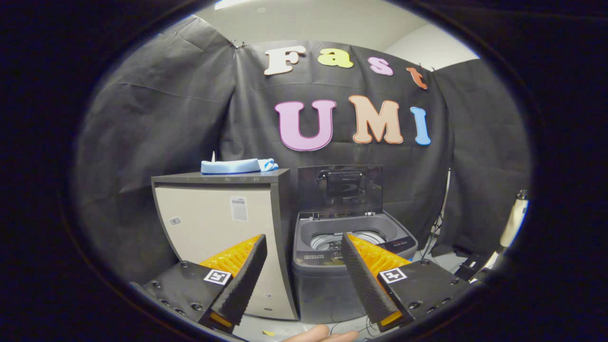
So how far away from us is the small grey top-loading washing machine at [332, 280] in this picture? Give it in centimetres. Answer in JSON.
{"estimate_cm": 30.9}
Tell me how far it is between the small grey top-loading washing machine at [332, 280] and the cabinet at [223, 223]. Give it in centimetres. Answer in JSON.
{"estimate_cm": 30.9}
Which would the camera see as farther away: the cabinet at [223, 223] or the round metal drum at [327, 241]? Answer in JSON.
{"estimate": "round metal drum"}
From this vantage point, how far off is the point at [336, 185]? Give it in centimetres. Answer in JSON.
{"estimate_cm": 58.4}
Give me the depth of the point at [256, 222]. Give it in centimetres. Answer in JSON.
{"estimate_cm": 29.4}
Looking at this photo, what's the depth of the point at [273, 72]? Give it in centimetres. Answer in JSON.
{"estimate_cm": 71.7}
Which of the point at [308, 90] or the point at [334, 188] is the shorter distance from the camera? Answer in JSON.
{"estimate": "point at [334, 188]"}
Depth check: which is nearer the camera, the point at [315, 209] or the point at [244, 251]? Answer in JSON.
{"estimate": "point at [244, 251]"}
